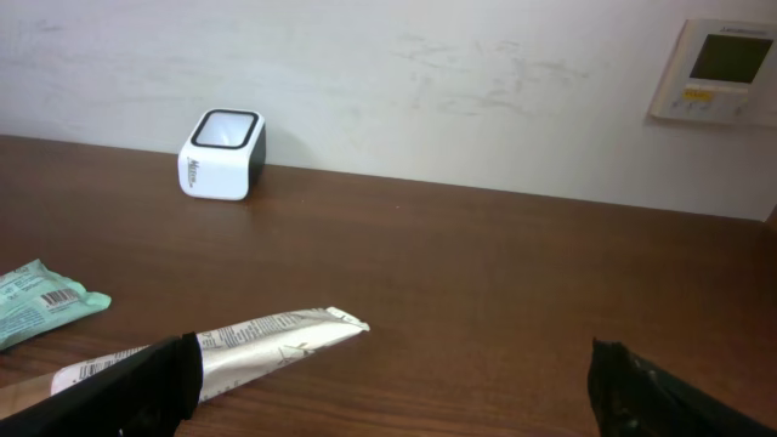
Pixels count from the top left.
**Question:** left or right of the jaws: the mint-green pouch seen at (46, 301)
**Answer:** left

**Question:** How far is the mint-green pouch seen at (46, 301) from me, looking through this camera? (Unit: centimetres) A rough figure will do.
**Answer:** 30

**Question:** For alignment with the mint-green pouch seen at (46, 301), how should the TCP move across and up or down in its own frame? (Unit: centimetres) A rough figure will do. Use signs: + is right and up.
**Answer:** -26, -11

